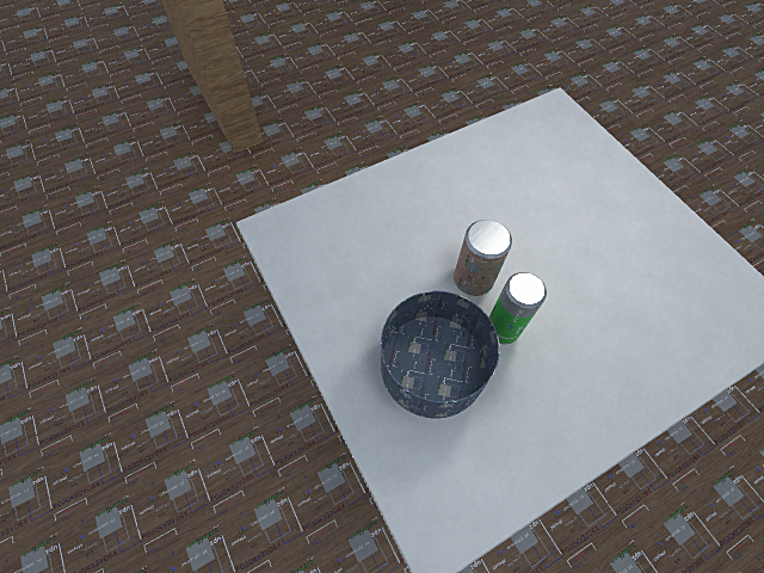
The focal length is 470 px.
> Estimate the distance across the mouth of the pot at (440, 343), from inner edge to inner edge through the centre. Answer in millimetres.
153
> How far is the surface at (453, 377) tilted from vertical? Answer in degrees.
90
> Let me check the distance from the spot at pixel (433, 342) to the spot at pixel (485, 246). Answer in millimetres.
163
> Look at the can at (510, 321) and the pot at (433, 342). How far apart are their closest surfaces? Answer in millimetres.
20
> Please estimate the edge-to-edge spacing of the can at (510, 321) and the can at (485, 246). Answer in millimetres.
36
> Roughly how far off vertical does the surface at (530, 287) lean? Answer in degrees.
90
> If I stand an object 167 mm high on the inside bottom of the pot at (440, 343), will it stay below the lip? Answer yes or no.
no
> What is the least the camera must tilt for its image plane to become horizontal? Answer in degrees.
28
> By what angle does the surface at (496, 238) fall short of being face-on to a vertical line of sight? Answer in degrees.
0
